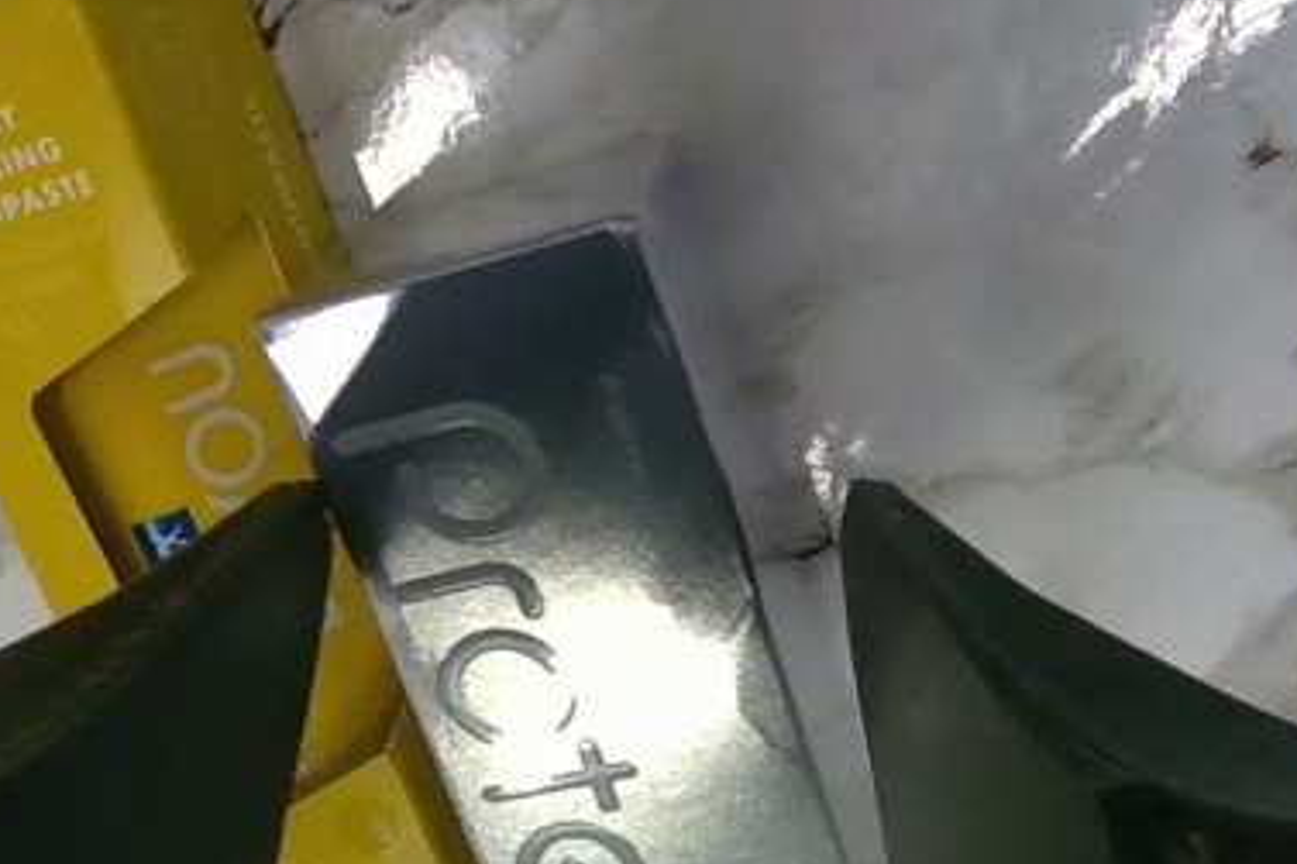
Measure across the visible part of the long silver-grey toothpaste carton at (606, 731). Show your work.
Actual size: about 4.0 cm
Endpoints: (452, 786), (774, 673)
Size in the image = sqrt((774 - 452)^2 + (786 - 673)^2) = 341 px
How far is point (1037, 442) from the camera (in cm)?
17.8
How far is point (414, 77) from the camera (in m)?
0.170
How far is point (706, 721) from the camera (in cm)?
15.0
